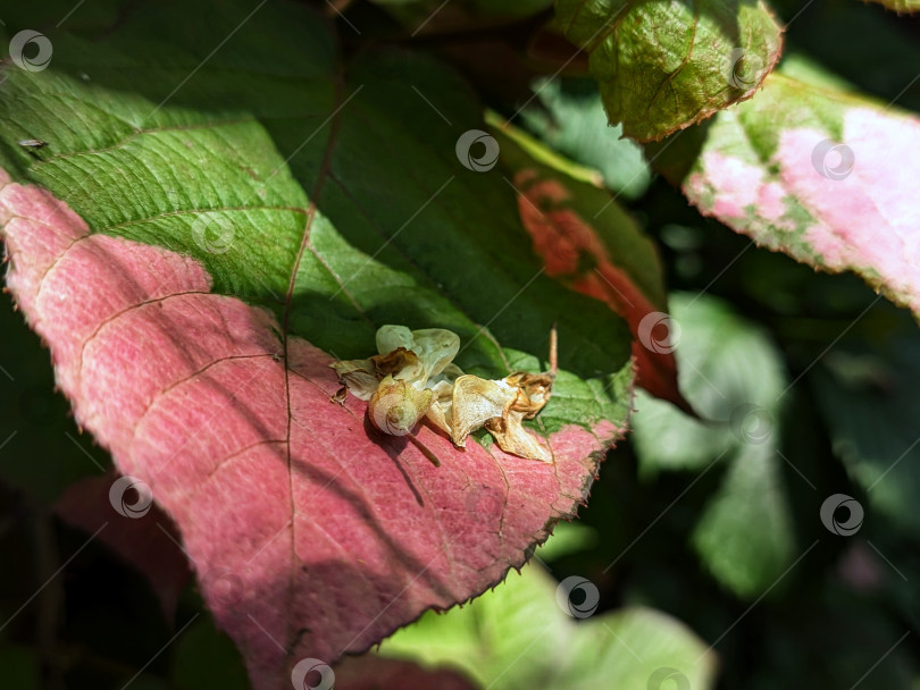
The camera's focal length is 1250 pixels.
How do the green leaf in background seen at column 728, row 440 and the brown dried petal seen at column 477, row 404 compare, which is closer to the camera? brown dried petal
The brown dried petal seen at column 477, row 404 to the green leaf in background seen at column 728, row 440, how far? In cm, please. 13.5
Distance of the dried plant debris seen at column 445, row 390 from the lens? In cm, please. 17.8
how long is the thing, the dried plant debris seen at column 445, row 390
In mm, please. 29
